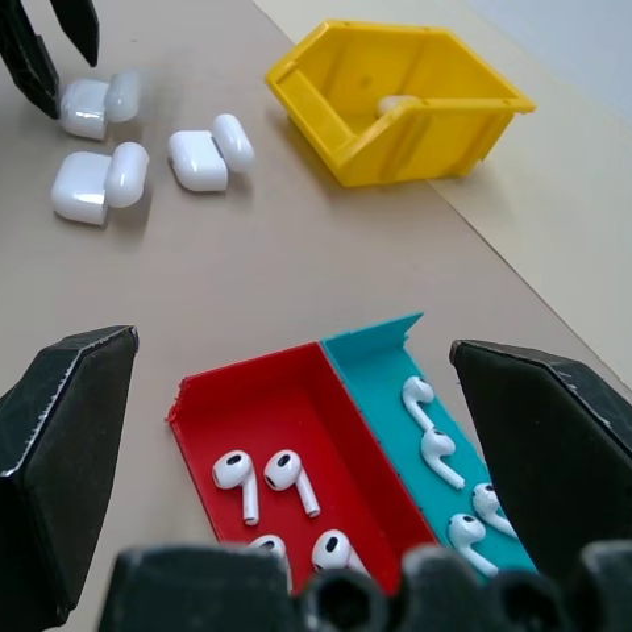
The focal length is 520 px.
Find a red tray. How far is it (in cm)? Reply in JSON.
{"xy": [267, 404], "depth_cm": 25.5}
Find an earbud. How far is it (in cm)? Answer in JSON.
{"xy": [285, 473], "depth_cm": 22.6}
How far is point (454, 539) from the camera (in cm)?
23.0
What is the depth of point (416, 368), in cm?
29.4
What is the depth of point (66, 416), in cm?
6.6
